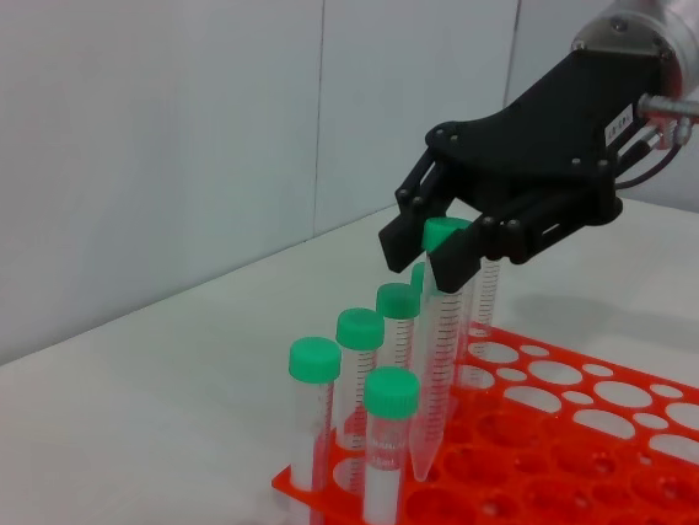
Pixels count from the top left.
- will need to grip the green cap @ (392,386), how wide is it
(Unit: mm) Answer in JSON.
- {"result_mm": 20}
